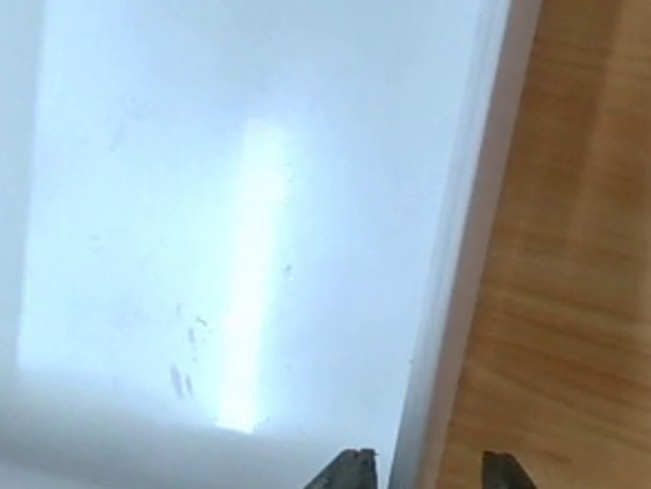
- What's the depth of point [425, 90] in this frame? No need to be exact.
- 0.16 m
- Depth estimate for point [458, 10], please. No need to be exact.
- 0.16 m
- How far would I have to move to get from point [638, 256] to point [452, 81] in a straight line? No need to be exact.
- 0.04 m
